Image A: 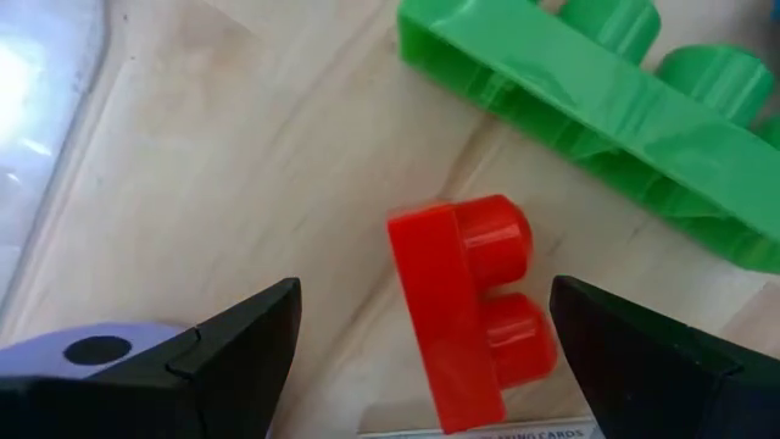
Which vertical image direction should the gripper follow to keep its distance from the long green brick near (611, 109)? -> down
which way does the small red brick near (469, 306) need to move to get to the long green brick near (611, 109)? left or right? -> right
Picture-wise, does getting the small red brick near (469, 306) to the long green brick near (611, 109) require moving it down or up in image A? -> up
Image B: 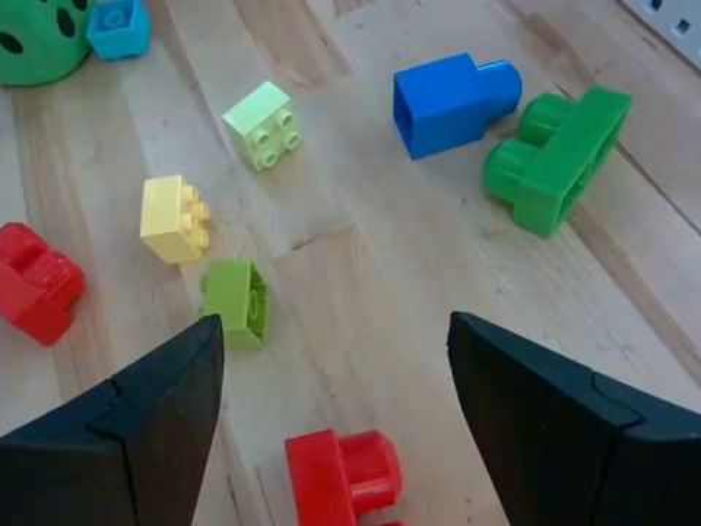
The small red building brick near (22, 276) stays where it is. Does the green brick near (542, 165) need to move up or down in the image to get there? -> down
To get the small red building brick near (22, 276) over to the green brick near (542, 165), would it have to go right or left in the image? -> right
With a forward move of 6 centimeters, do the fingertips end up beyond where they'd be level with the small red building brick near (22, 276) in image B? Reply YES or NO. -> NO
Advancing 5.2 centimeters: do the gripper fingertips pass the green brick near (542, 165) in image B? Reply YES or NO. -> NO
